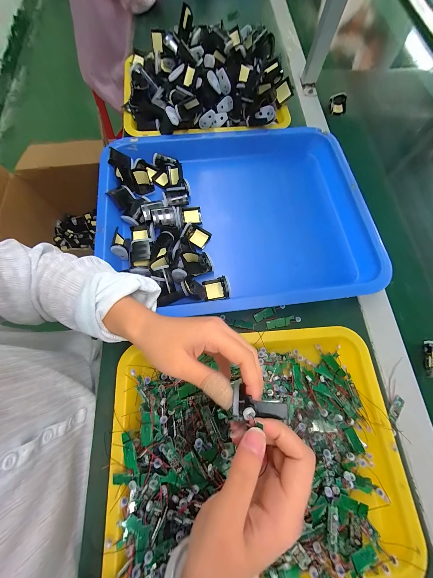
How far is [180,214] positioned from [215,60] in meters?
0.303

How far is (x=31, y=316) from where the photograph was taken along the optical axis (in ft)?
0.819

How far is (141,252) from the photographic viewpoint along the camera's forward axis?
0.324 meters

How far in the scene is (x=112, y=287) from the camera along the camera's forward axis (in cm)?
22.5

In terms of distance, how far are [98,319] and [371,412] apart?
0.344 metres

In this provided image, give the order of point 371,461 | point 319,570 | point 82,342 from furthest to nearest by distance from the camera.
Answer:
point 82,342
point 371,461
point 319,570

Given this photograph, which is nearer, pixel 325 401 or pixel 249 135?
pixel 325 401

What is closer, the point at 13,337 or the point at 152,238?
the point at 13,337

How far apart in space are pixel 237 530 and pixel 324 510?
0.187m

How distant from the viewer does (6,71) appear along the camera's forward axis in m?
1.581

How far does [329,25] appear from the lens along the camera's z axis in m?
0.418

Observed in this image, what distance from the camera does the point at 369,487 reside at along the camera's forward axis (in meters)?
0.246

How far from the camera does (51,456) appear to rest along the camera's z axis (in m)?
0.215

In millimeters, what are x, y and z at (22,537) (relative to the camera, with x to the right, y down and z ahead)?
(-159, 204, 172)

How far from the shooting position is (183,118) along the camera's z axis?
38.5 cm

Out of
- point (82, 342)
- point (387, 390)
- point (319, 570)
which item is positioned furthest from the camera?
point (82, 342)

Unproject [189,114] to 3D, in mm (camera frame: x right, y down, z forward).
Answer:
(-50, -317, 380)

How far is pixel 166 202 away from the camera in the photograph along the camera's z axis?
0.362 metres

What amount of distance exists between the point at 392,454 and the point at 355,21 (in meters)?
2.519

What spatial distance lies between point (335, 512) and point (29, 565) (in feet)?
0.942

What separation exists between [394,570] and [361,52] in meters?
2.439

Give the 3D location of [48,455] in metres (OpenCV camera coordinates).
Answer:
(-0.169, 0.168, 0.212)

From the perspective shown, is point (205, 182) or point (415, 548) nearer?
point (415, 548)
